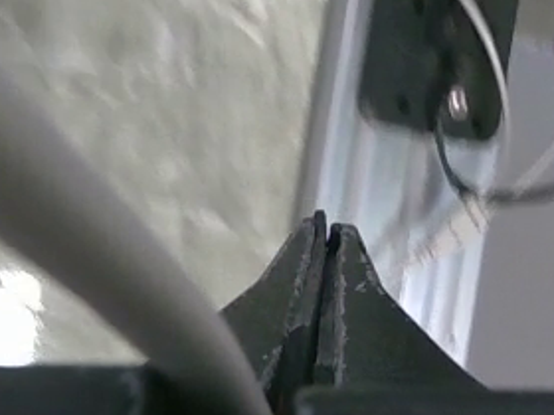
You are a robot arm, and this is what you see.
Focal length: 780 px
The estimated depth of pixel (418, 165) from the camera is 31.5 cm.
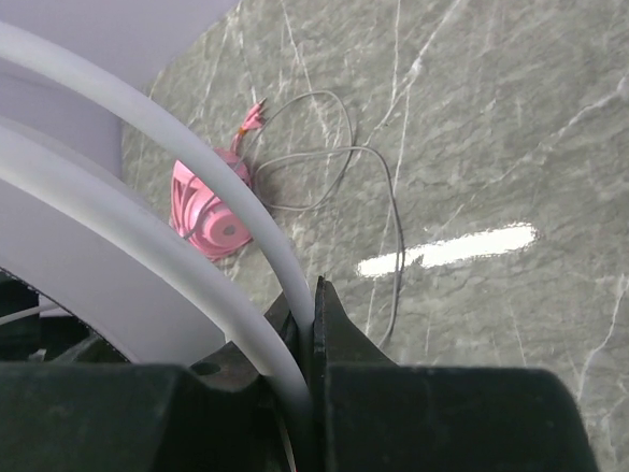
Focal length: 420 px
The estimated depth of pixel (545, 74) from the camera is 37.7 cm.
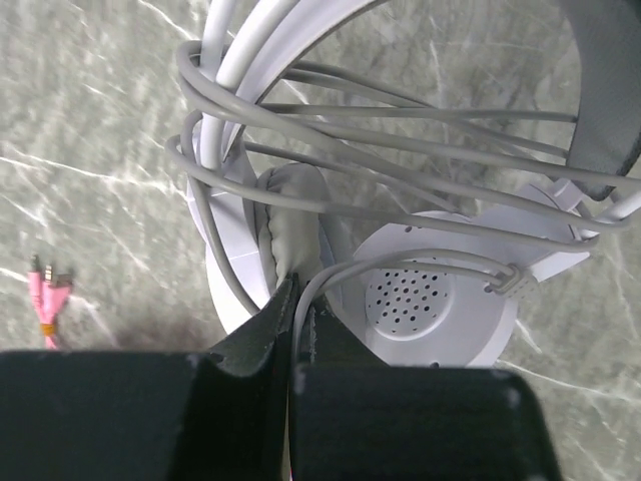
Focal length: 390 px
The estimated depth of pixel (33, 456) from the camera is 2.8 cm.
